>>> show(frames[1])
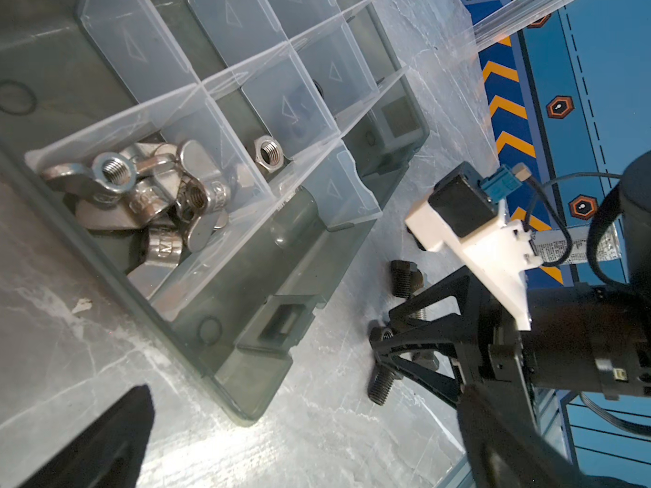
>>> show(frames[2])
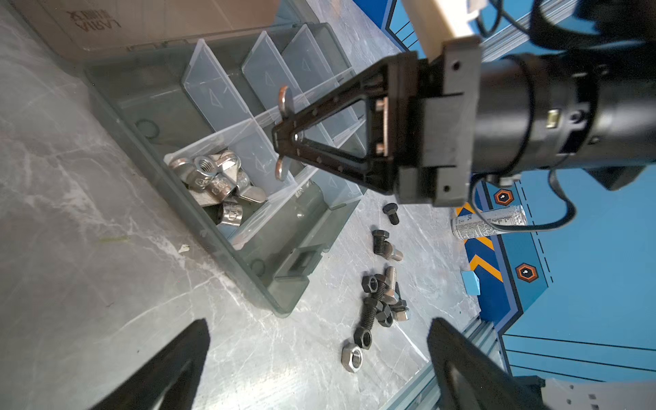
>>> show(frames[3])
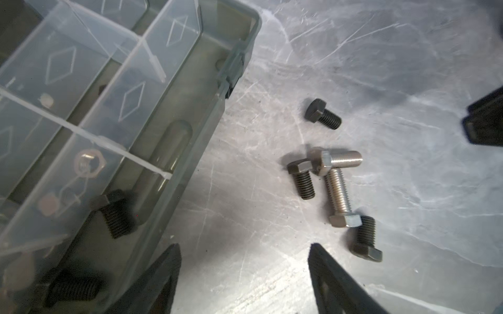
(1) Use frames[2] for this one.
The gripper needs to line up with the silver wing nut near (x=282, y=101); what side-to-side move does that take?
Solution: 2.0 centimeters left
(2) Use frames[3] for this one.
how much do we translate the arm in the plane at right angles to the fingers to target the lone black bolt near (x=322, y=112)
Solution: 7.7 centimeters right; 4.4 centimeters up
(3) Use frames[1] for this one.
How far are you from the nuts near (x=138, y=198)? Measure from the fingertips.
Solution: ~11.4 centimeters
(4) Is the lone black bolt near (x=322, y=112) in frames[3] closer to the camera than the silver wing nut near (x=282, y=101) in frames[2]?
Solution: no
